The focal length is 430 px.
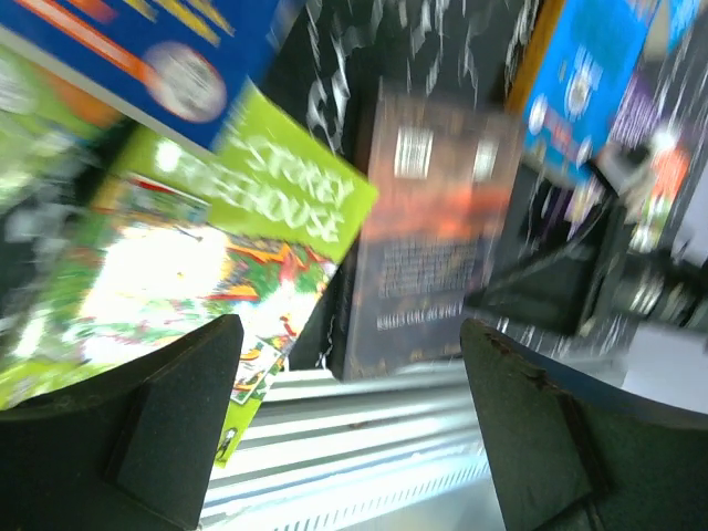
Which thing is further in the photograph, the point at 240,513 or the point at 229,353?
the point at 240,513

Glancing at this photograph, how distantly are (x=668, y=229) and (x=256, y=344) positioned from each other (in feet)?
2.37

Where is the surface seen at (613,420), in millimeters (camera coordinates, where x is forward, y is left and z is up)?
(62, -38, -22)

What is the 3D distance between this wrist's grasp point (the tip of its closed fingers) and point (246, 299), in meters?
0.11

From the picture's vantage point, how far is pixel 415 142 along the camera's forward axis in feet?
0.94

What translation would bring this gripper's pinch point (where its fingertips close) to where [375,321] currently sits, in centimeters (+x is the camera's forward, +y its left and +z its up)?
(17.2, -1.7, -1.9)

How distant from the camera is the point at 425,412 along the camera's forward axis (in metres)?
0.43

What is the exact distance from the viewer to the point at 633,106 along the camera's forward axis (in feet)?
1.45

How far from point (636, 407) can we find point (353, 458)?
354 mm

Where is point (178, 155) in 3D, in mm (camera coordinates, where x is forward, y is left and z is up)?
(198, 81, 53)

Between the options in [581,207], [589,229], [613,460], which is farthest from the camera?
[581,207]

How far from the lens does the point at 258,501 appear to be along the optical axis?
0.34m

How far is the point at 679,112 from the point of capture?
0.57 meters

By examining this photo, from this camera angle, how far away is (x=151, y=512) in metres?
0.08

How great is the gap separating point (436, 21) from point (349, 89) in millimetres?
85

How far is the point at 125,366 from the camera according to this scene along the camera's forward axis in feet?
0.31

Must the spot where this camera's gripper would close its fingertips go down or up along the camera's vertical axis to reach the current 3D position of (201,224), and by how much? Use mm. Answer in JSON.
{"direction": "up", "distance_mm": 42}

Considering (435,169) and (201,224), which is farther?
(435,169)

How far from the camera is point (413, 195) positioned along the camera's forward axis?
11.78 inches

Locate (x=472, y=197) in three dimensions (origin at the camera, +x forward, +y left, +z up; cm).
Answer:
(33.4, -9.1, 5.6)

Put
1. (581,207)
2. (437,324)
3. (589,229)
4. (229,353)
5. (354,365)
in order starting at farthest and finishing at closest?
(581,207), (437,324), (354,365), (589,229), (229,353)

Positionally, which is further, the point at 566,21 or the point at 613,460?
the point at 566,21

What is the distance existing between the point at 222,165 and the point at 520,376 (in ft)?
0.56

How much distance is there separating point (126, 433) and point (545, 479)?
0.08 m

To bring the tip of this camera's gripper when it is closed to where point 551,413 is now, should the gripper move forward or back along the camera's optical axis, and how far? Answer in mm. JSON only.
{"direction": "back", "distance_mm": 68}

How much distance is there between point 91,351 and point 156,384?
14.8 centimetres

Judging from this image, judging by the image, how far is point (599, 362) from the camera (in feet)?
2.30
